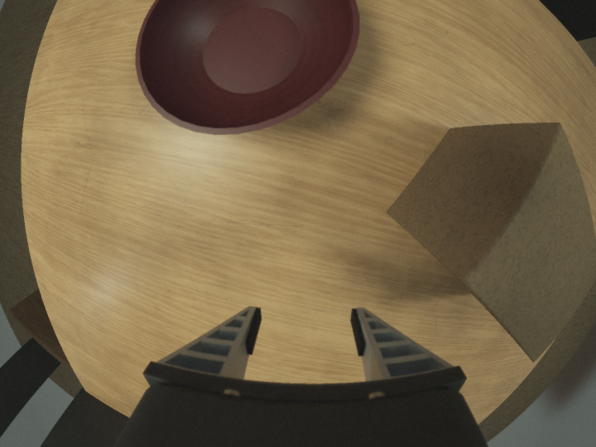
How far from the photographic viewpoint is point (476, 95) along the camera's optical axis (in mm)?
118

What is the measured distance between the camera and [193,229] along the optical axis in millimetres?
153

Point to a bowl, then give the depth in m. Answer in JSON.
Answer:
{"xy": [242, 60], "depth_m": 0.117}

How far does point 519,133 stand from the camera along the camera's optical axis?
65 mm

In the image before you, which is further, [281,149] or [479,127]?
[281,149]

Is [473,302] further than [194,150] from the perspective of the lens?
Yes

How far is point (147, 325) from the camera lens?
18.4cm

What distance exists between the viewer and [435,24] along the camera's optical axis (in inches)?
4.12

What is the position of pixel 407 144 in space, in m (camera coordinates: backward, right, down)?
(-0.132, 0.067, -0.048)

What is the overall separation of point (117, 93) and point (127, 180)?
6.7 cm

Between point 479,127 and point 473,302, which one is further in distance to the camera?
point 473,302

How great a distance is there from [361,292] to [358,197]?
0.222ft

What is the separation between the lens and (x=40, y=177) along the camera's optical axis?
145 millimetres

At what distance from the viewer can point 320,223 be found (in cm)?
14.9

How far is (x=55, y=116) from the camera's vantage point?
12.8 centimetres

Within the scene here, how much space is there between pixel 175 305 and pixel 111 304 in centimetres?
8.6

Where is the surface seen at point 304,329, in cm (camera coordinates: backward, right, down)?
(-17.4, 0.5, 8.2)

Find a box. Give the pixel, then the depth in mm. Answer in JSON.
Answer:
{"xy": [507, 223], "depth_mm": 56}

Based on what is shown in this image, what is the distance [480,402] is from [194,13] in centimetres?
54.0
